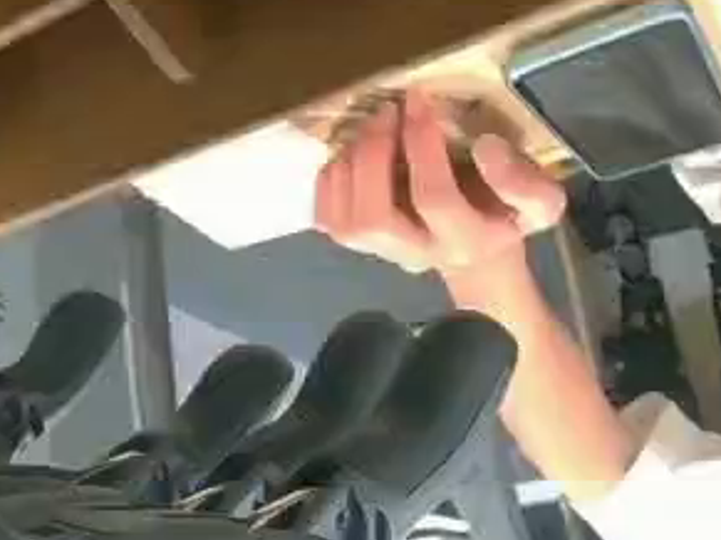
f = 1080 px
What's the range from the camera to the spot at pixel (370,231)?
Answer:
about 47.1 cm
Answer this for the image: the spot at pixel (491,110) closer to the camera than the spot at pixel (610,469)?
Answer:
yes
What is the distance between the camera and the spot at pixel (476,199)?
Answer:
about 49.1 cm
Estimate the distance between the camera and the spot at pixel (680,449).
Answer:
about 78.3 cm
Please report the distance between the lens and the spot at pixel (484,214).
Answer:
about 49.2 cm
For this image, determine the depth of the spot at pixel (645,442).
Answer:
about 78.5 cm
